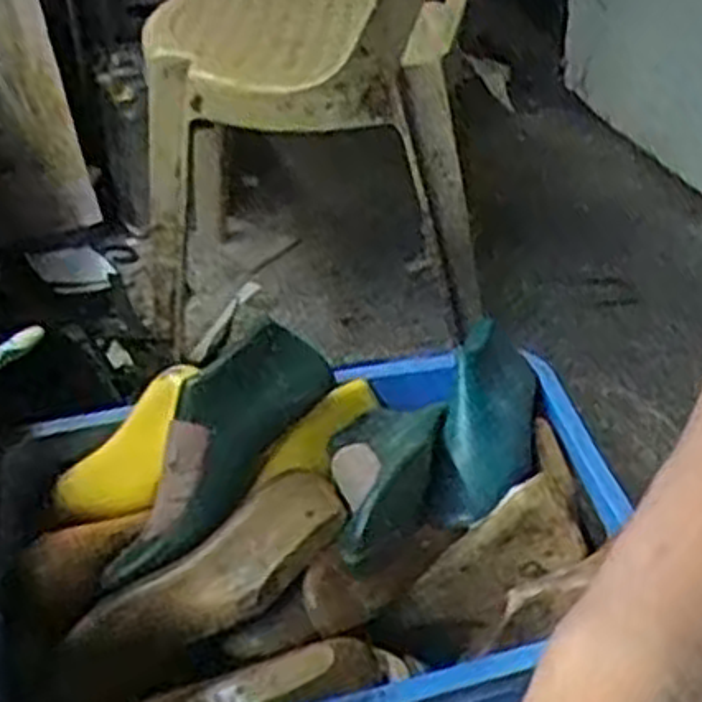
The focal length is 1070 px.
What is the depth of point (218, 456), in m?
0.847
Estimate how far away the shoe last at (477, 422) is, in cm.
95.0
